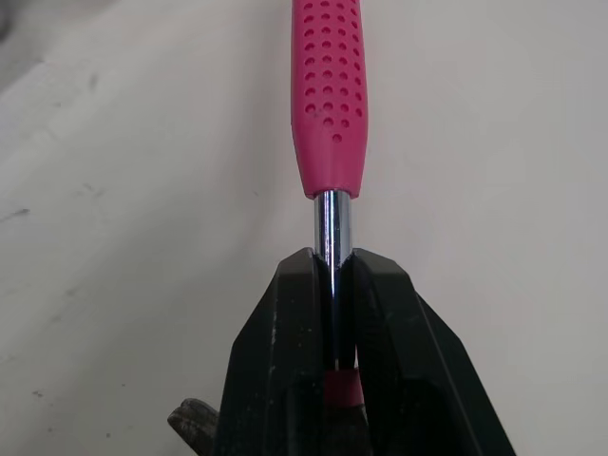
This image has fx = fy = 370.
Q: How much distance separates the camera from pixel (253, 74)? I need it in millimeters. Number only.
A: 154
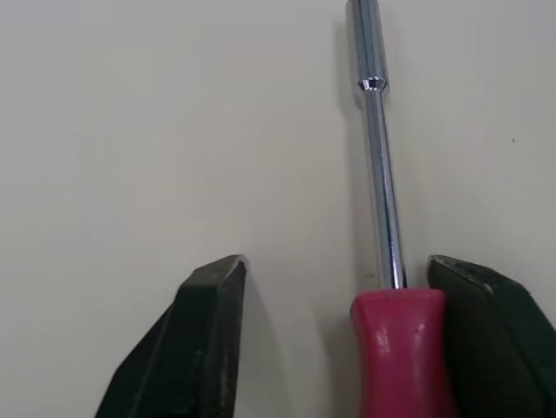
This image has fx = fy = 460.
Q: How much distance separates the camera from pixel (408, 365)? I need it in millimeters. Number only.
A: 80
